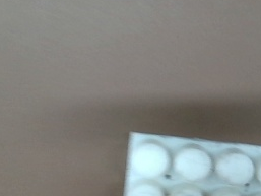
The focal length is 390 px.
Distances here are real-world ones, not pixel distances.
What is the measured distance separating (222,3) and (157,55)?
0.059 metres

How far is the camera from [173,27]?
0.294m

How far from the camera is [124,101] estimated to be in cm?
30.2

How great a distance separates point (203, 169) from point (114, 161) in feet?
0.233

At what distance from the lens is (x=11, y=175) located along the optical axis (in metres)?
0.313

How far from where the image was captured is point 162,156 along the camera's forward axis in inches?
11.24

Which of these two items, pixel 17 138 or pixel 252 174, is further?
pixel 17 138

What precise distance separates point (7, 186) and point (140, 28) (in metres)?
0.162

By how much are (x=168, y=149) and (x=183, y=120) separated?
0.087 ft

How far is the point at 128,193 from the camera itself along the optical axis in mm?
299

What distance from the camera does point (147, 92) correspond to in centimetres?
30.1

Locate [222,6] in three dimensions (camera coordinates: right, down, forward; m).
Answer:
(0.066, -0.064, 0.290)

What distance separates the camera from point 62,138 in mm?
308

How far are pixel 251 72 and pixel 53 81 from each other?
0.148 metres

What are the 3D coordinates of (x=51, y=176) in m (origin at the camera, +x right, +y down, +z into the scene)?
(-0.063, 0.063, 0.312)

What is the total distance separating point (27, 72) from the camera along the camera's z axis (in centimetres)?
30.1

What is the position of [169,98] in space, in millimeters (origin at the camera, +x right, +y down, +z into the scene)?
(30, 1, 301)

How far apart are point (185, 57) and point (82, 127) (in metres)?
0.094

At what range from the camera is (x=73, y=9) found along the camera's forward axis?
294 millimetres
